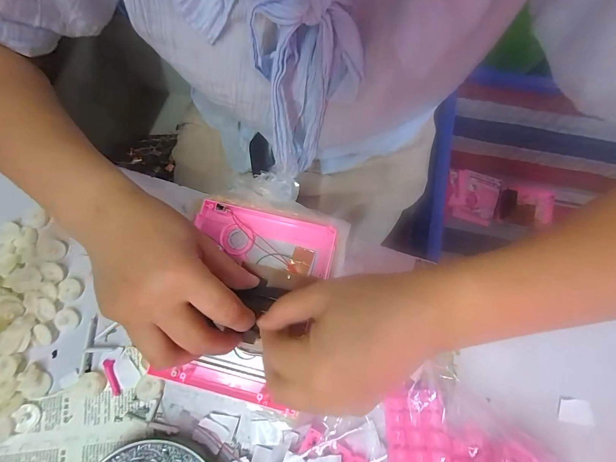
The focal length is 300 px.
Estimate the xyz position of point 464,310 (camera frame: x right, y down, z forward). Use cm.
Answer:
(8.7, 4.4, 16.9)

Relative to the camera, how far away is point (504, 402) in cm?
27.9

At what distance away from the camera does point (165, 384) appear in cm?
29.7

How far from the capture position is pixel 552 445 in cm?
26.8

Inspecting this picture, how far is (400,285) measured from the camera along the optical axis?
0.600 ft

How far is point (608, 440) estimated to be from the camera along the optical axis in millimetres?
273

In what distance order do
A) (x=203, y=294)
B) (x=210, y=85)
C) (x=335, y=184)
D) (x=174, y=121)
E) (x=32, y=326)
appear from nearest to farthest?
(x=203, y=294) → (x=210, y=85) → (x=32, y=326) → (x=335, y=184) → (x=174, y=121)

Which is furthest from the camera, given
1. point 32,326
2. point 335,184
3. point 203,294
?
point 335,184

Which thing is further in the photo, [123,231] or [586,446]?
[586,446]

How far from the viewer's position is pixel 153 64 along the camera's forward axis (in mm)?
829

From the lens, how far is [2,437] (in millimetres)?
285

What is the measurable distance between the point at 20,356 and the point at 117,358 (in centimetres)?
9.5

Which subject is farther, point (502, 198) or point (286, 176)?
point (502, 198)

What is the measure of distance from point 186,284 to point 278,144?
13.6 cm

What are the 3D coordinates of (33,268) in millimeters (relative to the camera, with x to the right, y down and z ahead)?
(-286, 39, 316)

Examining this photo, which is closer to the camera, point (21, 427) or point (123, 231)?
point (123, 231)

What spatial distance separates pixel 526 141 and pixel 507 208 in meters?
0.223

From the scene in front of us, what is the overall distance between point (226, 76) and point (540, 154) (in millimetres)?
964

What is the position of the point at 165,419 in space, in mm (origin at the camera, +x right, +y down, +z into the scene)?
(-136, 179, 289)

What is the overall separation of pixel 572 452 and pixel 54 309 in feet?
1.661

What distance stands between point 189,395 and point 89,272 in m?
0.168

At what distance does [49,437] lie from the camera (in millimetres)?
287

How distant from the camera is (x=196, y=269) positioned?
19.6 cm
